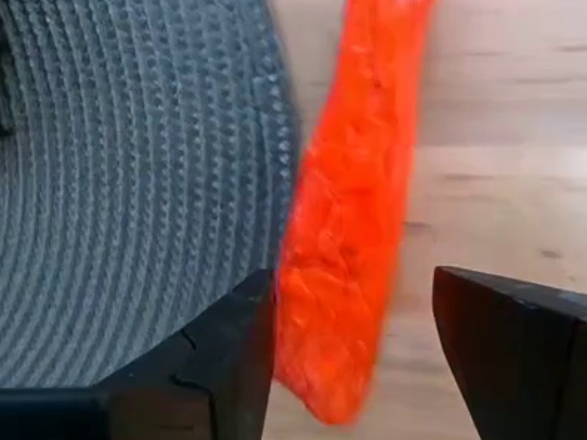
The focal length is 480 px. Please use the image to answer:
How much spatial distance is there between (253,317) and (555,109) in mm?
92

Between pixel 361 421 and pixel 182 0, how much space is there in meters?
0.132

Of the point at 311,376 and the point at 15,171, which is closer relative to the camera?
the point at 311,376

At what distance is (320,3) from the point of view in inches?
4.96

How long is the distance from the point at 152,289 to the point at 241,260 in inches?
1.28

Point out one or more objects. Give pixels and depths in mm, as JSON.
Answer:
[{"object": "red chili", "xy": [355, 204], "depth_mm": 110}]

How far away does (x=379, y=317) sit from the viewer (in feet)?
0.366

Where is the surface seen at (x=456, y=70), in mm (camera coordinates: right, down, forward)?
(42, -39, 121)

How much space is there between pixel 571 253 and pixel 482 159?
3.3cm

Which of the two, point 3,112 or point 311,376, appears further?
point 3,112

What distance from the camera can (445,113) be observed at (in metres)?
0.124

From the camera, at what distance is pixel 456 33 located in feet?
0.392

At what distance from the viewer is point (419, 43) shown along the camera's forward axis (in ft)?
0.349

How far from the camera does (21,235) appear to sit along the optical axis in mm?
164

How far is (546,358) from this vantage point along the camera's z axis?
0.211 ft

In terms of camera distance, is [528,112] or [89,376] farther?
[89,376]

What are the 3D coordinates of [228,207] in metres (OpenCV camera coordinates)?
(-0.019, -0.004, 0.142)

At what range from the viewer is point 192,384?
0.059 metres
